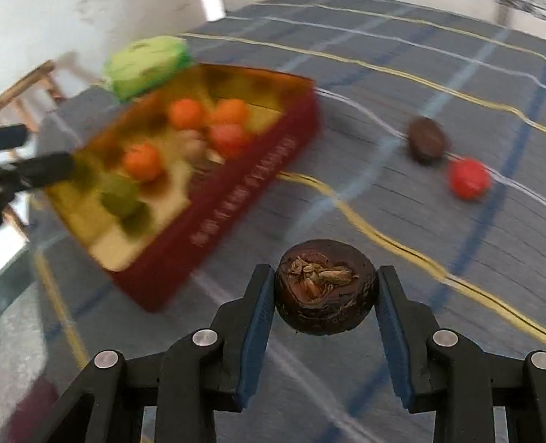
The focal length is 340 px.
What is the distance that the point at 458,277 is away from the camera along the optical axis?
190mm

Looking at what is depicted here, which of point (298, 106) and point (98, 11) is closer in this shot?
point (298, 106)

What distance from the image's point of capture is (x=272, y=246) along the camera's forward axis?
9.40 inches

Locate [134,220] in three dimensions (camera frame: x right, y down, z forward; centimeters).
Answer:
(-12.8, 0.1, 28.9)

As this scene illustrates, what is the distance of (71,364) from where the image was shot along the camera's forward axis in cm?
20.0

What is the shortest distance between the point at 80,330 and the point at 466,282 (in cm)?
27.7

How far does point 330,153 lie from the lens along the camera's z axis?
11.43 inches

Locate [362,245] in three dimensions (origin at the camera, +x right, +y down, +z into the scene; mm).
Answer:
(61, 17, 223)

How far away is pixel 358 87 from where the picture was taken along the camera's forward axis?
0.36 meters

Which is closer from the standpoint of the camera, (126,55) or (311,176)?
(311,176)

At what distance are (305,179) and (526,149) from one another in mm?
213

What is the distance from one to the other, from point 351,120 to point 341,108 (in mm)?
21

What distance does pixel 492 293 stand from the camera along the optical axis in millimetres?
175

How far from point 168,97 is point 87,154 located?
0.12 m

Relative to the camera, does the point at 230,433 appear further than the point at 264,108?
No

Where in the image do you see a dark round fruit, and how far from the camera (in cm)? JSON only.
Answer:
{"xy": [324, 293], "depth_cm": 11.1}

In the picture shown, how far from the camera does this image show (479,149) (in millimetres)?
255

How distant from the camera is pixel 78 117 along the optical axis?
0.48m
